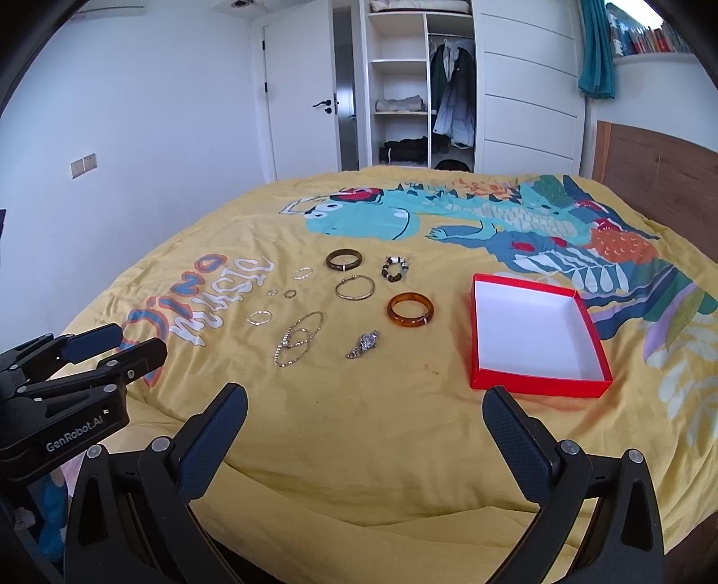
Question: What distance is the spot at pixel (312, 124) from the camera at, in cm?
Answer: 176.9

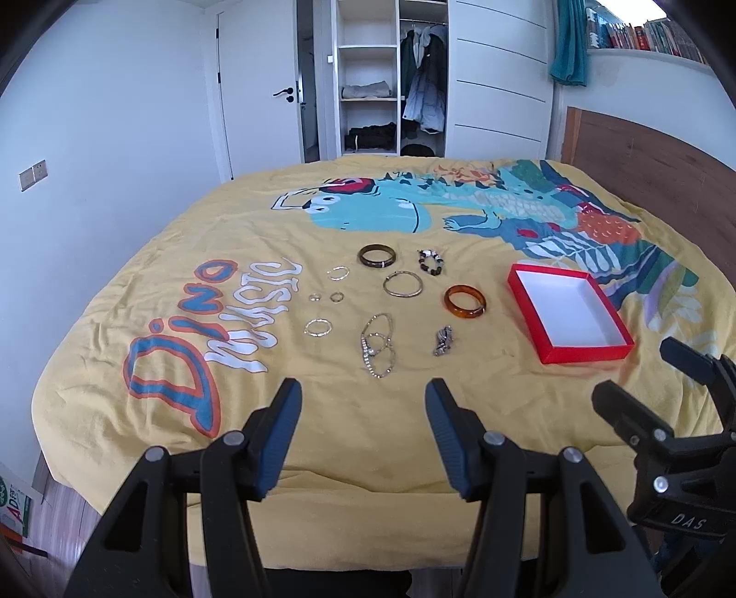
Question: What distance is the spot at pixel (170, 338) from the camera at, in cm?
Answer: 38.1

